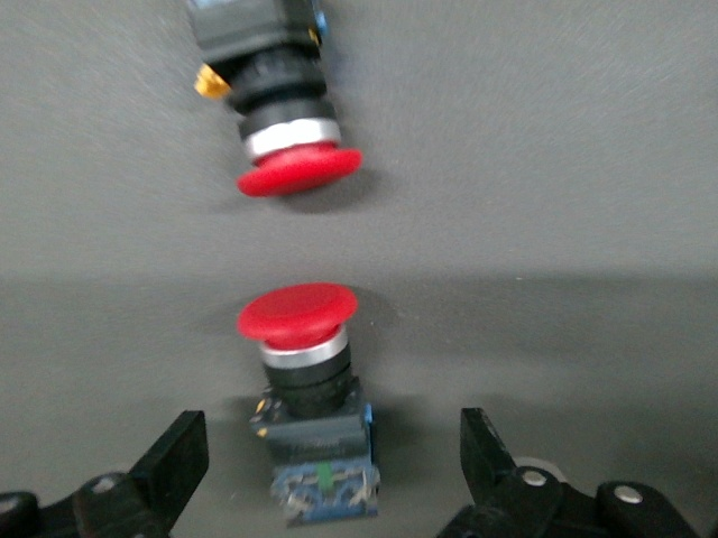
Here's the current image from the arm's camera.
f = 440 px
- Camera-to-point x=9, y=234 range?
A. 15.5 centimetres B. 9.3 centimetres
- A. 15.5 centimetres
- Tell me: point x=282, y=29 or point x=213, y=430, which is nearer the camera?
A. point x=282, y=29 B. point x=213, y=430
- A. point x=282, y=29
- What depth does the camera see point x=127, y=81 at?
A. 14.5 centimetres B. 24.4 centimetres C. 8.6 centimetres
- A. 14.5 centimetres
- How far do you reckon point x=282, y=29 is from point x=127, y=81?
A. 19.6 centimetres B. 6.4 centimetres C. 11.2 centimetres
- B. 6.4 centimetres
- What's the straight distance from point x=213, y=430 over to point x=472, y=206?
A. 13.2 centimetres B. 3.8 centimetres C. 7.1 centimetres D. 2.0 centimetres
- A. 13.2 centimetres
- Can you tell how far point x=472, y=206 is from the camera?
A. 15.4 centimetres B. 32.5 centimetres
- A. 15.4 centimetres
